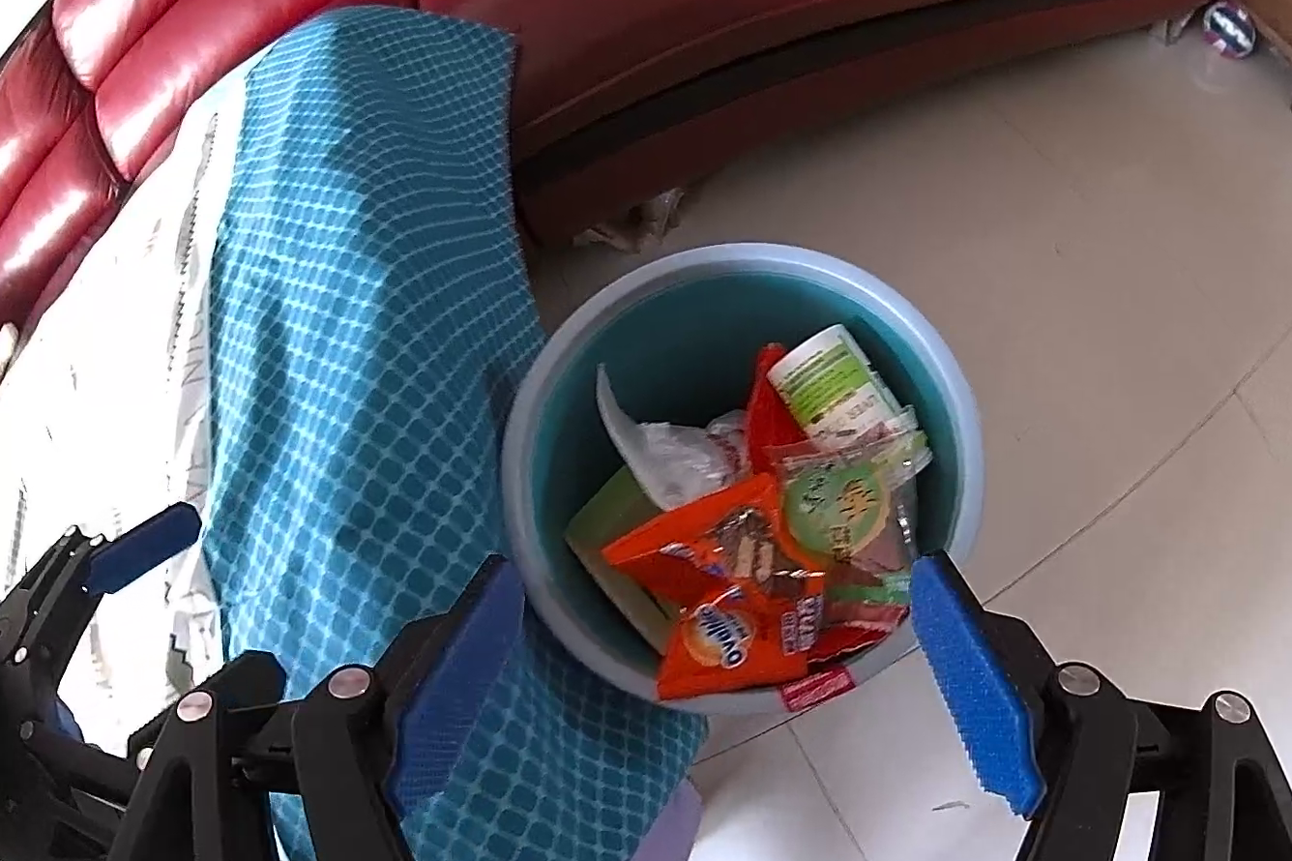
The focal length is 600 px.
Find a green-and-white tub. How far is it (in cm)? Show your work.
Pixel: (822, 374)
Endpoints: (800, 344), (864, 434)
Apparent size = sqrt((864 - 800)**2 + (434 - 344)**2) = 110 px
Actual size ~ 5.6 cm
Distance = focal length * actual size / apparent size = 600 * 5.6 / 110 = 30.5 cm
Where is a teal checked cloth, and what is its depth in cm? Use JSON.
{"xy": [358, 364], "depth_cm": 23.2}
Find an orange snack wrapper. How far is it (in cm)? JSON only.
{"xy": [725, 608], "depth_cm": 23.1}
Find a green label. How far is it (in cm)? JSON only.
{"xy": [842, 500], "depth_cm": 26.3}
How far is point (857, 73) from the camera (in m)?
0.655
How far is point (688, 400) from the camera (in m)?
0.383
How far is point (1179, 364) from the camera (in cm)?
66.0
